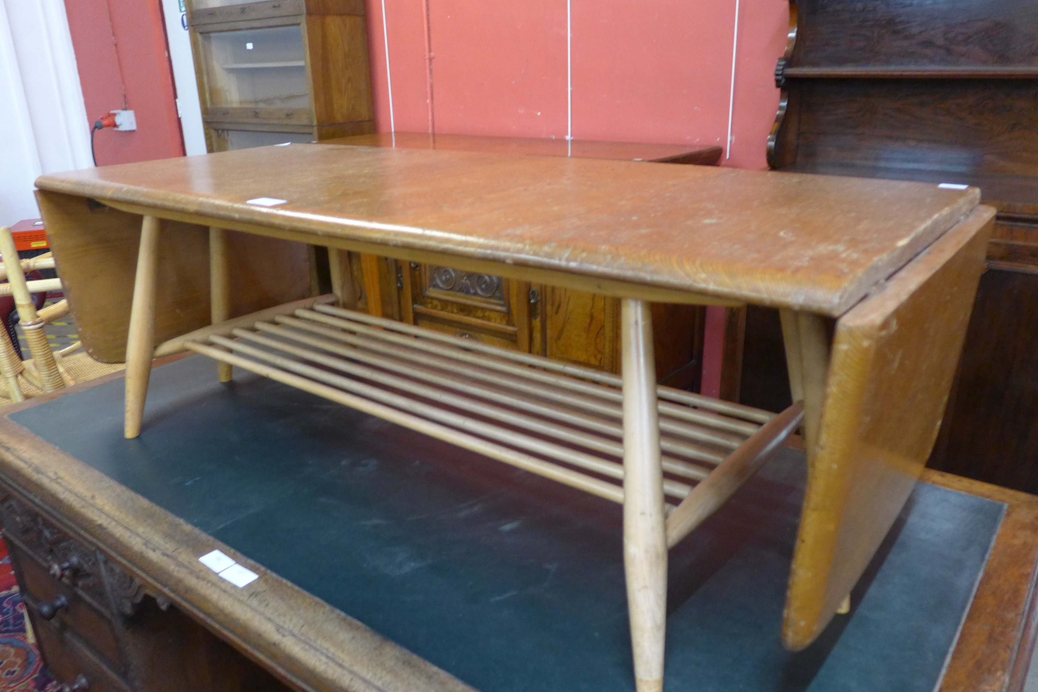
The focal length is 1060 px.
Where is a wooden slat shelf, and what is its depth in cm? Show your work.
Location: (492, 396)
Opposite edges: (183, 341), (761, 461)
Size in pixels = sqrt((761 - 183)^2 + (461 - 341)^2) = 590 px
Physical size ≈ 79.3 cm
Depth = focal length * physical size / size in pixels = 1060 * 79.3 / 590 = 142.5 cm
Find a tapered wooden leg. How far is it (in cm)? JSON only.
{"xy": [642, 501], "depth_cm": 106.4}
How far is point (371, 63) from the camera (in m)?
2.974
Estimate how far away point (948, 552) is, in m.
1.255
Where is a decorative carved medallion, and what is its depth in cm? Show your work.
Location: (466, 283)
Opposite edges: (428, 274), (503, 291)
Size in pixels = sqrt((503 - 428)^2 + (291 - 274)^2) = 77 px
Physical size ≈ 18.2 cm
Depth = focal length * physical size / size in pixels = 1060 * 18.2 / 77 = 250.5 cm
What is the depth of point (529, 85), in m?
2.641
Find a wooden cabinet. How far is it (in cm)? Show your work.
Location: (524, 299)
Opposite edges: (354, 257), (704, 320)
Size in pixels = sqrt((704 - 354)^2 + (320 - 257)^2) = 356 px
Physical size ≈ 81.1 cm
Depth = focal length * physical size / size in pixels = 1060 * 81.1 / 356 = 241.5 cm
